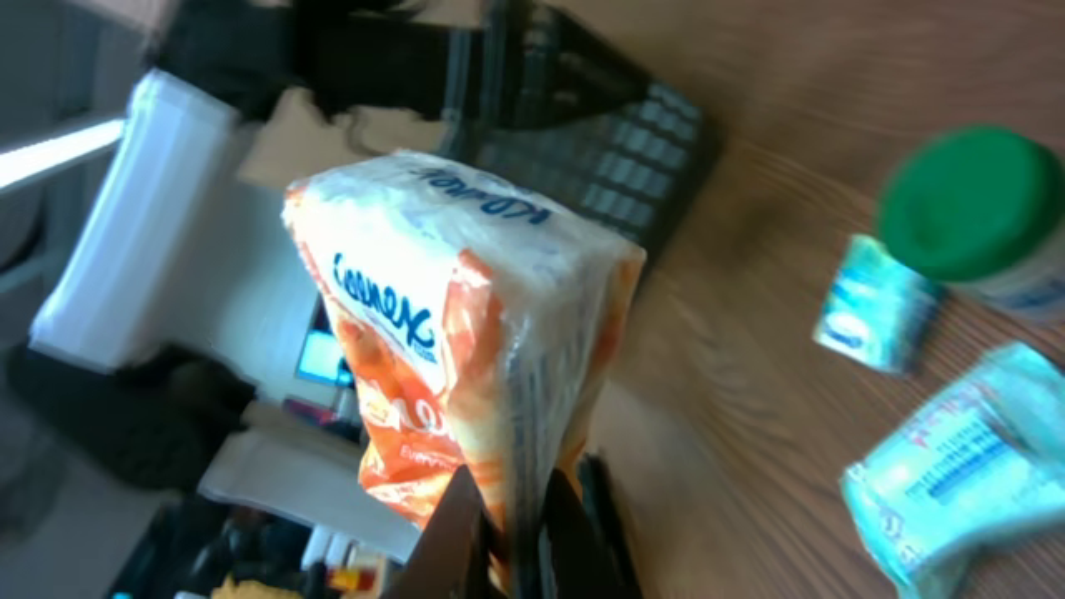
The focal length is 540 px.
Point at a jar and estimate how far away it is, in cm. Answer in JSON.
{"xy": [974, 193], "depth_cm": 22.3}
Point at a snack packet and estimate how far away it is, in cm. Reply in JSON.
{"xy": [952, 490], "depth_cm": 23.9}
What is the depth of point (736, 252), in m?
0.496
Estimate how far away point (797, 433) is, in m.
0.366
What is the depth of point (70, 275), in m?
0.324
